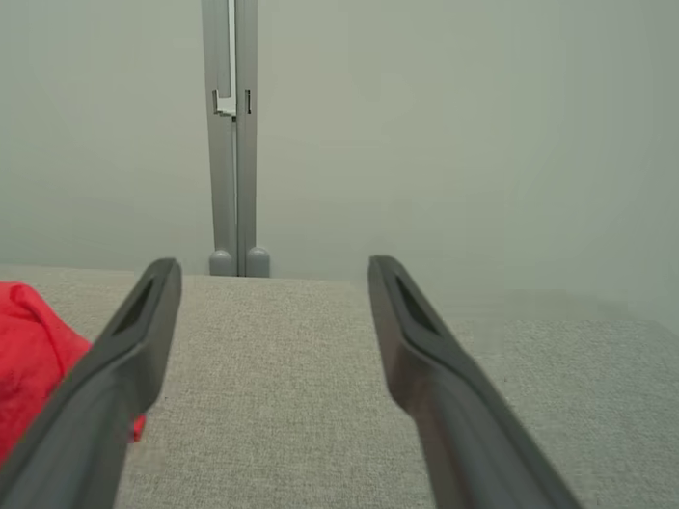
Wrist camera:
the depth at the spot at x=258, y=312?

39.2 cm.

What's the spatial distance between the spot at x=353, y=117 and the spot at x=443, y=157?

14.3 cm.

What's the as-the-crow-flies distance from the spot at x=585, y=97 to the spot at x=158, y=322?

74.1 cm.

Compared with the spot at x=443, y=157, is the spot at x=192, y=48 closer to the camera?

Yes.

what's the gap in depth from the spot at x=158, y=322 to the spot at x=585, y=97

60.5 cm.

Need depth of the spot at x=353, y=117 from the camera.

68.6 cm.

